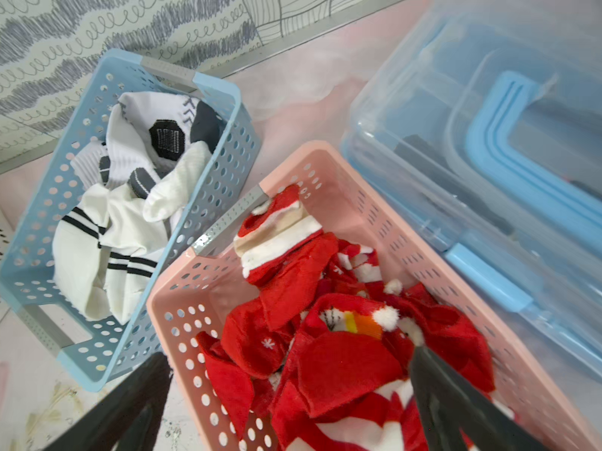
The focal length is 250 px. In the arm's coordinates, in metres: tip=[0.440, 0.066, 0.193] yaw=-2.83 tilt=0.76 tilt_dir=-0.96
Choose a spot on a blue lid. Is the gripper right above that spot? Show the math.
Blue lid: pixel (514, 156)
Where the gripper would land: (325, 328)
Error right in the picture ≈ 0.109 m
Error up in the picture ≈ 0.089 m
Picture right, in the arm's axes = (cos(yaw), sin(yaw)) = (cos(-2.83), sin(-2.83)) = (-0.952, -0.307)
Picture up, in the arm's axes = (-sin(yaw), cos(yaw)) = (0.307, -0.952)
Move = error right · picture right + error up · picture up = 0.109 · (-0.952, -0.307) + 0.089 · (0.307, -0.952) = (-0.076, -0.118) m
Target = tip + move = (0.440, 0.066) + (-0.076, -0.118) = (0.364, -0.052) m
Distance to move = √((-0.076)² + (-0.118)²) = 0.140 m
Lined up (within 0.02 m)? 0.140 ≥ 0.02, so no
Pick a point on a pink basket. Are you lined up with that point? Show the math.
Pink basket: pixel (195, 296)
Where the gripper would land: (325, 328)
Error right in the picture ≈ -0.145 m
Error up in the picture ≈ 0.019 m
Picture right, in the arm's axes = (cos(yaw), sin(yaw)) = (cos(-2.83), sin(-2.83)) = (-0.952, -0.307)
Picture up, in the arm's axes = (-sin(yaw), cos(yaw)) = (0.307, -0.952)
Move = error right · picture right + error up · picture up = -0.145 · (-0.952, -0.307) + 0.019 · (0.307, -0.952) = (0.144, 0.026) m
Target = tip + move = (0.440, 0.066) + (0.144, 0.026) = (0.584, 0.092) m
Distance to move = √(0.144² + 0.026²) = 0.146 m
Lined up (within 0.02 m)? 0.146 ≥ 0.02, so no
